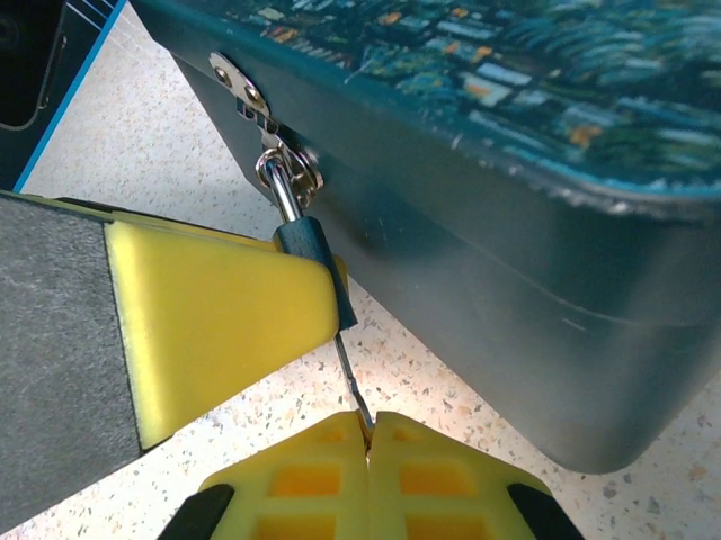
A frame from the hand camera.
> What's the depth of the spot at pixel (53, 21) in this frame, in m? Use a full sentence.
From the lens, the spot at pixel (53, 21) is about 0.114 metres away.
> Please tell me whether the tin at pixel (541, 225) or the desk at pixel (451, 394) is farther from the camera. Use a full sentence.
Of the tin at pixel (541, 225) and the desk at pixel (451, 394), the one farther from the camera is the desk.
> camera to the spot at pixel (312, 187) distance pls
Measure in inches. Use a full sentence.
The camera sees the spot at pixel (312, 187) at a depth of 4.1 inches.
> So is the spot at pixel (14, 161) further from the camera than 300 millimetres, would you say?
yes
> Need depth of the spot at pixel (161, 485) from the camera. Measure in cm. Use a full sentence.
Relative to the camera, the spot at pixel (161, 485) sits at a depth of 20.9 centimetres.
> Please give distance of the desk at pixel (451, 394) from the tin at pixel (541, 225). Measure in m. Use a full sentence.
The actual distance between the desk at pixel (451, 394) and the tin at pixel (541, 225) is close to 0.112 metres.
